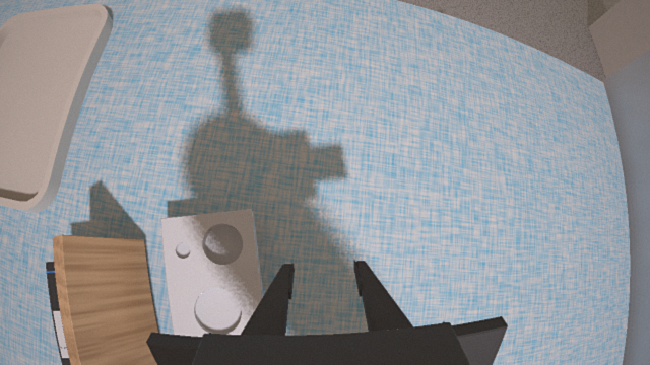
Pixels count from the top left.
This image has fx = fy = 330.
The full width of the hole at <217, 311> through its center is 0.033 metres.
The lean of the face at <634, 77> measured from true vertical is 0°.
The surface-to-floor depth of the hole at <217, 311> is 0.005 metres.
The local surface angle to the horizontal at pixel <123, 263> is 64°.
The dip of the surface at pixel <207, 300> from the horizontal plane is 0°.
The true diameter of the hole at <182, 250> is 0.011 metres.
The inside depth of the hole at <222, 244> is 0.011 metres.
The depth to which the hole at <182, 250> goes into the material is 0.004 metres.
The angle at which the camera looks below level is 73°.
